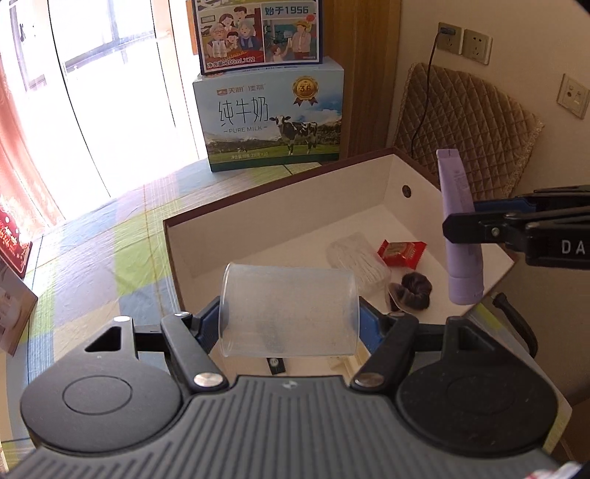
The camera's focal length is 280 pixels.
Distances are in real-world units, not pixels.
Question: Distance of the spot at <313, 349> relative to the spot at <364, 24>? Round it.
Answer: 80 cm

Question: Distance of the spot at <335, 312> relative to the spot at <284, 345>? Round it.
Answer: 3 cm

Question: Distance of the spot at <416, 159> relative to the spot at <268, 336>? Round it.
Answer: 81 cm

